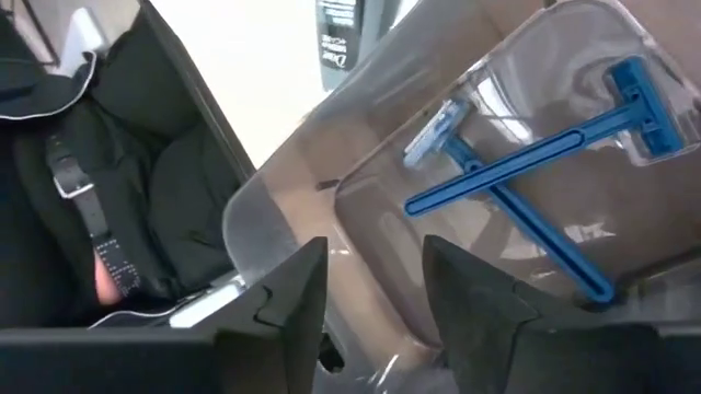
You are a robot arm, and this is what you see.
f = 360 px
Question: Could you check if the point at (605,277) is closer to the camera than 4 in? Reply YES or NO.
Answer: NO

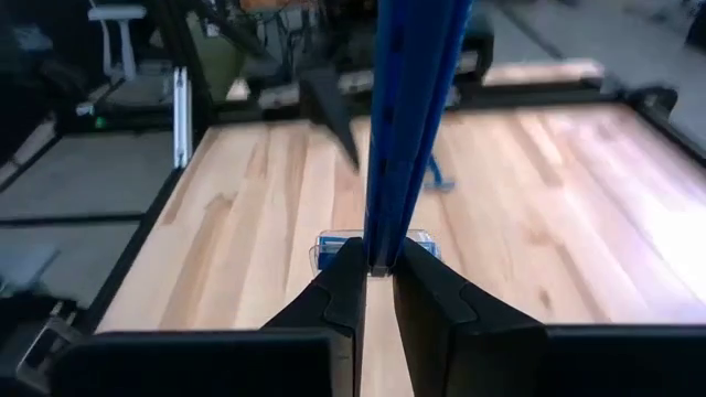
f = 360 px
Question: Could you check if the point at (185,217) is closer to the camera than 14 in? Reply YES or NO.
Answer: NO

